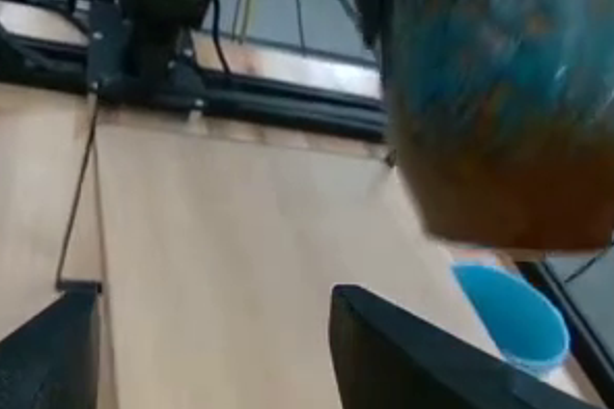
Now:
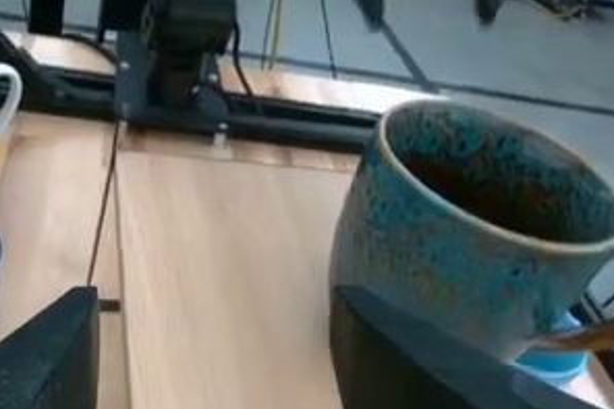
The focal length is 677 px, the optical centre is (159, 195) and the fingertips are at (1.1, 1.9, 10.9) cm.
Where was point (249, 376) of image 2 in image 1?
[240, 367]
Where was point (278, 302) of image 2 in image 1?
[267, 289]
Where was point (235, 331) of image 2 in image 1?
[223, 319]
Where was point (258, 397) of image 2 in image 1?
[249, 390]
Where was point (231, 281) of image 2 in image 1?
[217, 265]
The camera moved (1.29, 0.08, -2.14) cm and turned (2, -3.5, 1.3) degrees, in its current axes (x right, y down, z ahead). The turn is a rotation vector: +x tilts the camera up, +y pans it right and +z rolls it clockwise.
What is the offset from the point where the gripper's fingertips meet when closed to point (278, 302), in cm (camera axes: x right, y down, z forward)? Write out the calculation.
Same point in image 1: (267, 289)
Lens distortion: small
Corrected for the turn = (267, 289) rotated by (-2, 3.5, -1.3) degrees = (313, 311)
Parallax in x = 313 - 278 = 35 px
Pixels from centre = 313 - 159 = 154 px
Depth = (focal length · move right - pixels from centre · move ahead) / parallax = (677 · 1.29 - 154 · (-2.14)) / 35 = (873.33 - (-329.56)) / 35 = 1202.89 / 35 = 34.4 cm
Right of the camera = (x - centre x) · depth / focal length = (278 - 159) · 34.4 / 677 = 6.0 cm
Down from the camera = (y - centre y) · depth / focal length = (302 - 195) · 34.4 / 677 = 5.4 cm
Offset = (right, down, depth) - fingertips = (6.0, 5.4, 34.4) - (1.1, 1.9, 10.9) = (4.9, 3.5, 23.5) cm
Between the fingers? no
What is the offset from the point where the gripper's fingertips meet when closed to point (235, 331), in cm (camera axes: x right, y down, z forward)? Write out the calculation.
Same point in image 1: (223, 319)
Lens distortion: small
Corrected for the turn = (223, 319) rotated by (-2, 3.5, -1.3) degrees = (269, 343)
Parallax in x = 269 - 235 = 34 px
Pixels from centre = 269 - 159 = 110 px
Depth = (focal length · move right - pixels from centre · move ahead) / parallax = (677 · 1.29 - 110 · (-2.14)) / 34 = (873.33 - (-235.4)) / 34 = 1108.73 / 34 = 32.6 cm
Right of the camera = (x - centre x) · depth / focal length = (235 - 159) · 32.6 / 677 = 3.7 cm
Down from the camera = (y - centre y) · depth / focal length = (331 - 195) · 32.6 / 677 = 6.5 cm
Offset = (right, down, depth) - fingertips = (3.7, 6.5, 32.6) - (1.1, 1.9, 10.9) = (2.6, 4.6, 21.7) cm
Between the fingers? no
